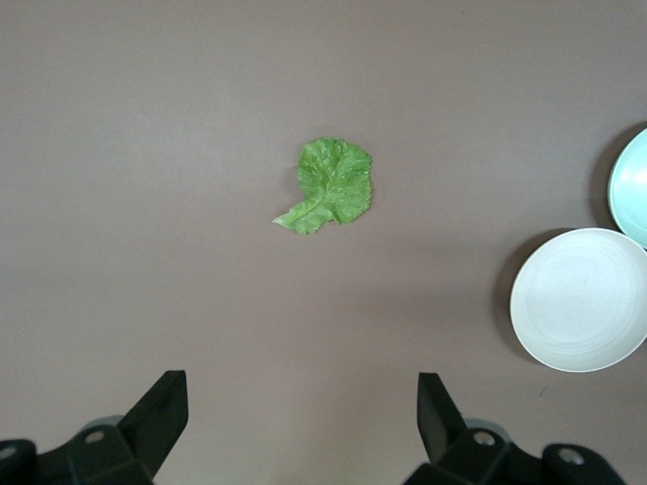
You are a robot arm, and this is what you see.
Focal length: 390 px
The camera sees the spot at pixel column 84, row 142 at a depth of fifty-nine centimetres.
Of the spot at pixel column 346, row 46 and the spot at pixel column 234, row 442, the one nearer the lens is the spot at pixel column 346, row 46.
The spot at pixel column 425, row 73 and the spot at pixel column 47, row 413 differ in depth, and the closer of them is the spot at pixel column 425, row 73.
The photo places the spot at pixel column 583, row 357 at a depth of sixty-one centimetres.
